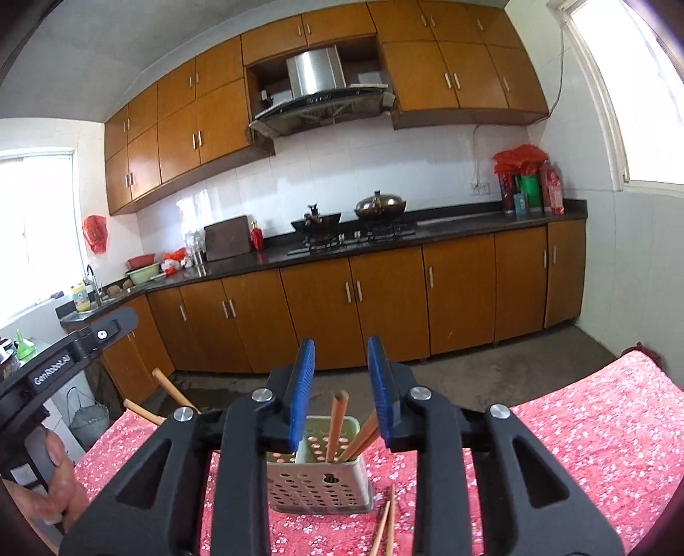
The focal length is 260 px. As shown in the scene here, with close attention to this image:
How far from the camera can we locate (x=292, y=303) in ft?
4.701

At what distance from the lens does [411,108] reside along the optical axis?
1.264 meters

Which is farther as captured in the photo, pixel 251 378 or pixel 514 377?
pixel 251 378

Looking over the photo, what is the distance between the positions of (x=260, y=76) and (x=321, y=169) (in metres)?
0.889

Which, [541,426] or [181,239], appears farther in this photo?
[181,239]

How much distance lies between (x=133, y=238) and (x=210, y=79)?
1.670m

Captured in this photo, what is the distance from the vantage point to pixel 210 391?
154.4cm

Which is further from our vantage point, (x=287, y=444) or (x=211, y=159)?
(x=211, y=159)

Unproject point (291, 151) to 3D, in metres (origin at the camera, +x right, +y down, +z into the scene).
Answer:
(-0.367, -0.922, 1.753)

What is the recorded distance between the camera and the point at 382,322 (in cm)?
141.4

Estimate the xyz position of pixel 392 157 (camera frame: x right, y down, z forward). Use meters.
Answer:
(0.355, -0.840, 1.690)

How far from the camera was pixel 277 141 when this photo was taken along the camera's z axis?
1.741 metres

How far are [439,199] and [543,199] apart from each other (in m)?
0.785

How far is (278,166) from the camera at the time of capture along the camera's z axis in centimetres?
179.0

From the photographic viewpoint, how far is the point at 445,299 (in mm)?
1339

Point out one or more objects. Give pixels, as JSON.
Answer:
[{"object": "red floral cloth", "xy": [599, 428]}]

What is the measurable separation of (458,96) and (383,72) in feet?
1.792

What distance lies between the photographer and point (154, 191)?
162.4 centimetres
